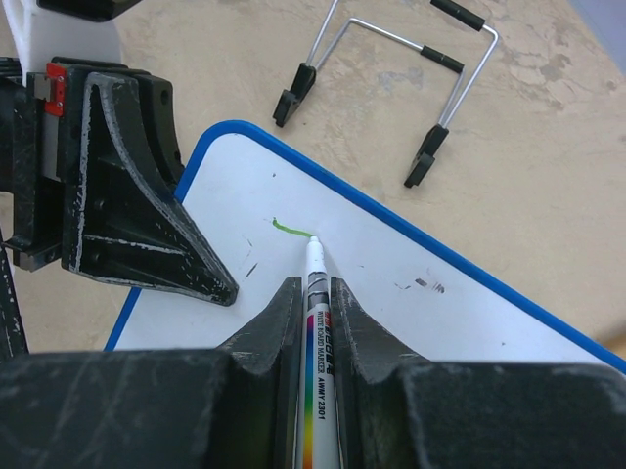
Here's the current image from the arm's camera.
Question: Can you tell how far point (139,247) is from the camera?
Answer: approximately 7.5 inches

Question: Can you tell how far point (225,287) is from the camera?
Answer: approximately 7.7 inches

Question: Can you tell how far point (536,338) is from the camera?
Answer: approximately 7.7 inches

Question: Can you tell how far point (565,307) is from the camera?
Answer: approximately 14.8 inches

